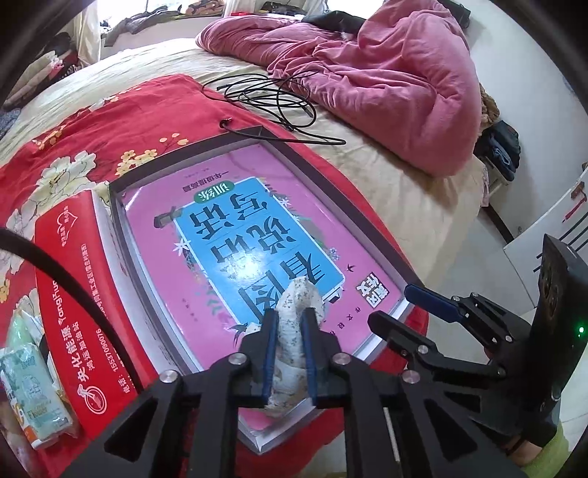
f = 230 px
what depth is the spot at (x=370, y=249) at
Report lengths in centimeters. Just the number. 25.1
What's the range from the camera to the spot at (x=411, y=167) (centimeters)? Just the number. 40.3
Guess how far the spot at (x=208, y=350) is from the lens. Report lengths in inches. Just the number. 6.6
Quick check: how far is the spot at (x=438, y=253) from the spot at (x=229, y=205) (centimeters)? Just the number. 31.1
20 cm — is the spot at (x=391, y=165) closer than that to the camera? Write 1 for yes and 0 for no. 0
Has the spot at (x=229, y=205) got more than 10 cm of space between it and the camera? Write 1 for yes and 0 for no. 1
